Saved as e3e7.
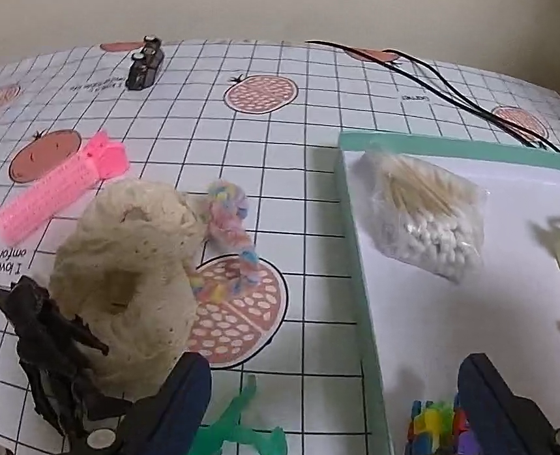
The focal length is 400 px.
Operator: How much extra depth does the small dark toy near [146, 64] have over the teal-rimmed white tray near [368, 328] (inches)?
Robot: About 6.5in
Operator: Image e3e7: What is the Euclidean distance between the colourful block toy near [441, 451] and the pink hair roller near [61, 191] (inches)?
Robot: About 10.4in
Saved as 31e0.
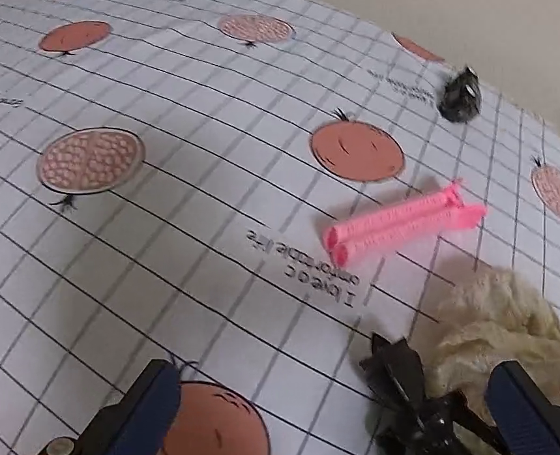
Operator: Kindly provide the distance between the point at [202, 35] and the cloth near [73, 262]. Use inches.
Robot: About 9.6in
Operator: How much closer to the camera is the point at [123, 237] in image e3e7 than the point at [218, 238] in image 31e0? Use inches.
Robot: 1.7in
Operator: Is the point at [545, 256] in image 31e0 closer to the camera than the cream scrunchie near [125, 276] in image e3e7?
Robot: No
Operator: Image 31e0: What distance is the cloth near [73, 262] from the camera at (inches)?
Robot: About 7.7in
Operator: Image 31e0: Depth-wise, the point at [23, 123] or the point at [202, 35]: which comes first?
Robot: The point at [23, 123]
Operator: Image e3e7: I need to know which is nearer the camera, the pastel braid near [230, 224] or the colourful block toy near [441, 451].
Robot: The colourful block toy
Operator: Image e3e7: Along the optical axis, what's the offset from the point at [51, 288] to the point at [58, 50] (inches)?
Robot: About 9.6in
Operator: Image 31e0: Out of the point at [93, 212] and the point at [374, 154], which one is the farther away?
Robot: The point at [374, 154]
